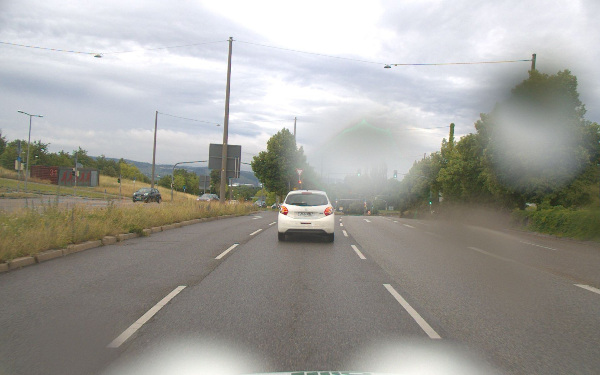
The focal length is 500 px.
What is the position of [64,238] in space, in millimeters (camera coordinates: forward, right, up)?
(11017, -5248, -1134)

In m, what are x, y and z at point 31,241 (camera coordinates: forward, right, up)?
(9.95, -5.39, -1.06)

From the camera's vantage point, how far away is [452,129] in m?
64.2

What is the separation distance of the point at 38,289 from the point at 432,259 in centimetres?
765

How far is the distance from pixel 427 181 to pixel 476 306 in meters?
57.6

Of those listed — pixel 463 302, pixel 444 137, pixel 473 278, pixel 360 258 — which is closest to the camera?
pixel 463 302

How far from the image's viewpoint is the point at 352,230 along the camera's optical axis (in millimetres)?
19511

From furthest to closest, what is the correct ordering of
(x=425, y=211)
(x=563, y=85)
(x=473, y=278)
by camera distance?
(x=425, y=211) → (x=563, y=85) → (x=473, y=278)

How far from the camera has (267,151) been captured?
6358 centimetres

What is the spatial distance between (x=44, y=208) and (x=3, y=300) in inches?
319

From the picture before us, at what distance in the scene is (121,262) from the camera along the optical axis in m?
9.68

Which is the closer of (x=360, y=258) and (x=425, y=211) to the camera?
(x=360, y=258)

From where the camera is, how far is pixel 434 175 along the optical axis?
61.2 meters

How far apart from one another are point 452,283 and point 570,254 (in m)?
7.54

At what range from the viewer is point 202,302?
6.46 meters

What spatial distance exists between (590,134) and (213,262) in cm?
2605

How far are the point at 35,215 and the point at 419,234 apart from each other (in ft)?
39.5

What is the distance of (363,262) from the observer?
1048 centimetres

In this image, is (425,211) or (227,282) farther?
(425,211)

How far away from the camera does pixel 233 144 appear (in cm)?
3684

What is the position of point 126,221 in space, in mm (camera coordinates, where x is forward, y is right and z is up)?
(15815, -5588, -1107)

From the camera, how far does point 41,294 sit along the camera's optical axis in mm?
6872

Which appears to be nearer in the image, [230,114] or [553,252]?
[553,252]
